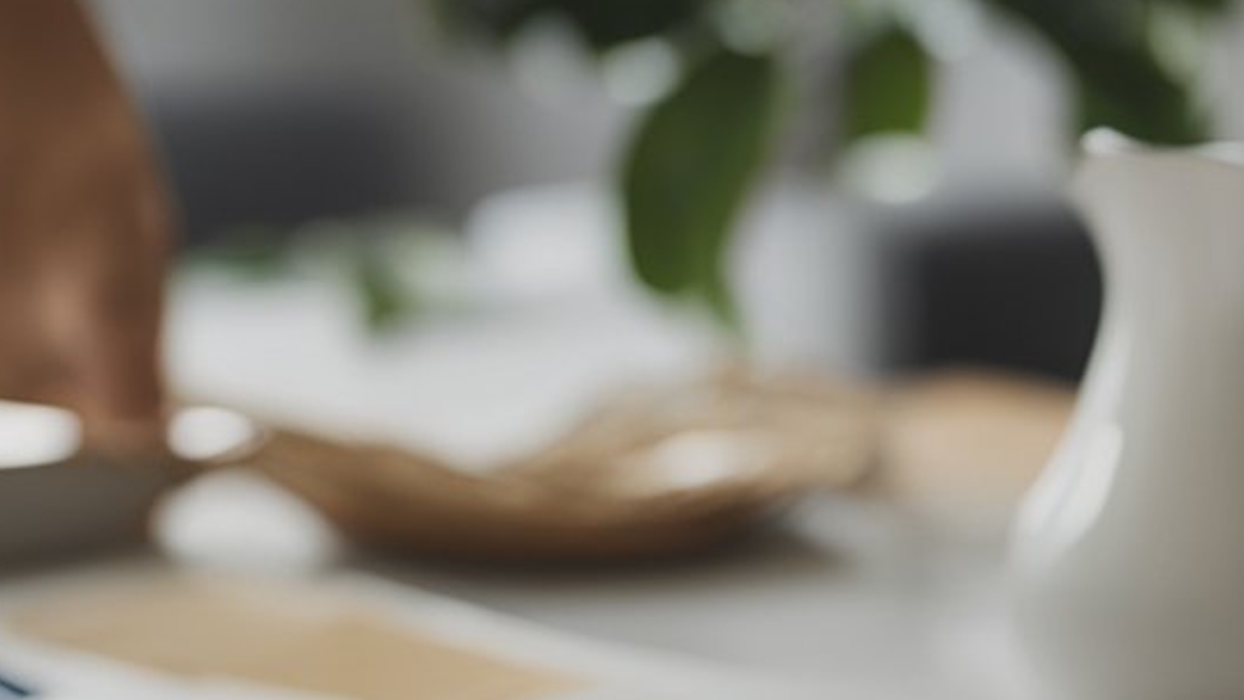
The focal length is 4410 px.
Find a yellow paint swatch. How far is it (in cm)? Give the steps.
Position in the image: (295, 645)
Opposite edges: (24, 610), (575, 689)
Span in the image = √((575 − 24)² + (689 − 610)²) = 557 px
Actual span ≈ 17.5 cm
Depth = focal length × actual span ÷ span in the image = 4410 × 17.5 ÷ 557 = 138.6 cm
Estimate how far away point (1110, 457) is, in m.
1.228
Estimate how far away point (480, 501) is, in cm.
152.2
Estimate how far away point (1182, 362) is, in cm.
121.3
